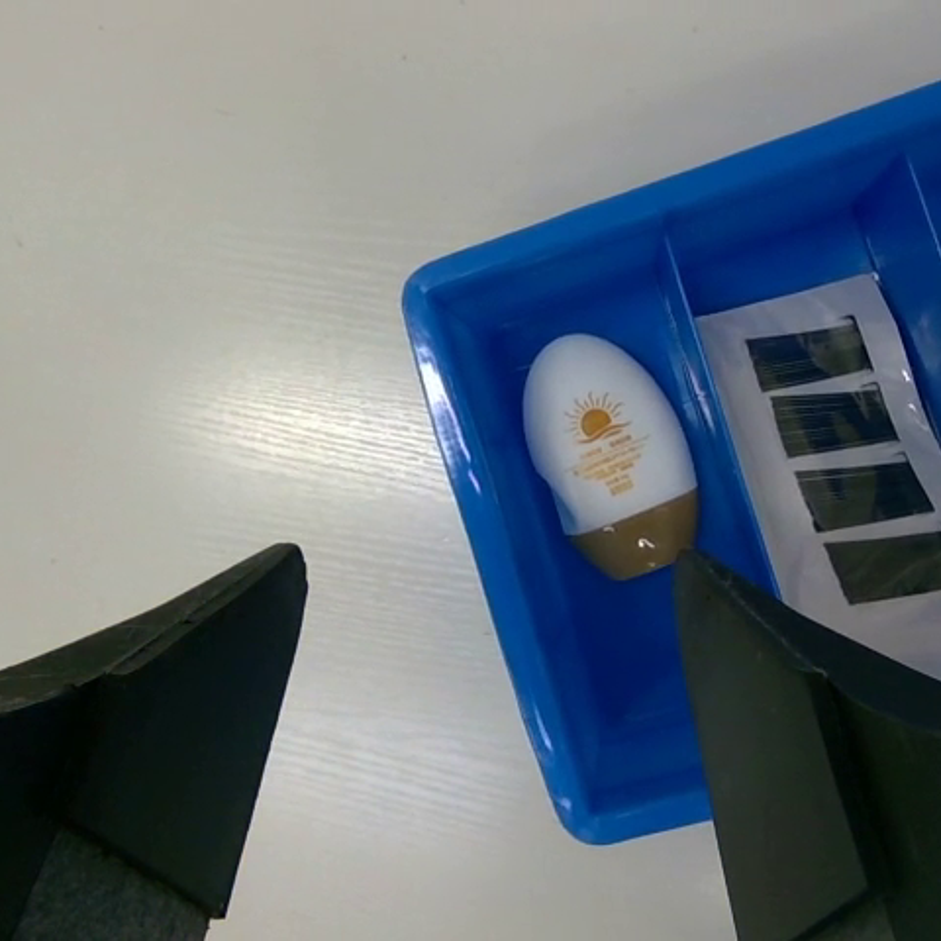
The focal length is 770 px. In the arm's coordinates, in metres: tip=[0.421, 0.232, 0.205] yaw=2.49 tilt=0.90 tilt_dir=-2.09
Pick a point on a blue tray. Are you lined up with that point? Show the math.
Blue tray: at (440, 373)
Where the gripper would land, going straight down: (570, 523)
Gap right in the picture ≈ -0.037 m
Gap up in the picture ≈ 0.051 m
Picture right, in the arm's axes = (cos(yaw), sin(yaw)) = (cos(2.49), sin(2.49)) = (-0.795, 0.606)
Picture up, in the arm's axes = (-sin(yaw), cos(yaw)) = (-0.606, -0.795)
Move = gap right * picture right + gap up * picture up = -0.037 * (-0.795, 0.606) + 0.051 * (-0.606, -0.795) = (-0.001, -0.063) m
New position = tip + move = (0.421, 0.232) + (-0.001, -0.063) = (0.420, 0.169) m
Distance to move = sqrt((-0.001)^2 + (-0.063)^2) = 0.063 m
Lined up (within 0.02 m)? 0.063 >= 0.02, so no
